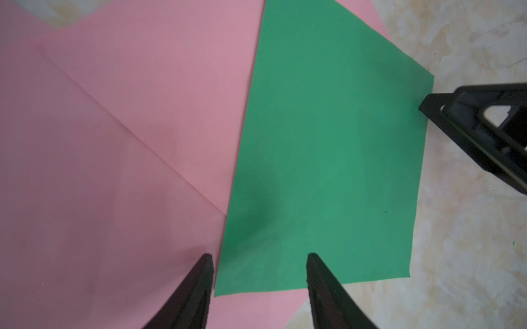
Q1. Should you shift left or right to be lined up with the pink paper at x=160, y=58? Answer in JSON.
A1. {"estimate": "left"}

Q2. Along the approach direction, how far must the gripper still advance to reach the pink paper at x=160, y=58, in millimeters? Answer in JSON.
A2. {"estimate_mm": 39}

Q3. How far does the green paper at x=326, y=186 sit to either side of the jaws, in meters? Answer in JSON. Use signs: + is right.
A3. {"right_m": 0.046}

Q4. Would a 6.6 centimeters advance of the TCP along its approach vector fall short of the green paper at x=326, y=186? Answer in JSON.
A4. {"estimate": false}

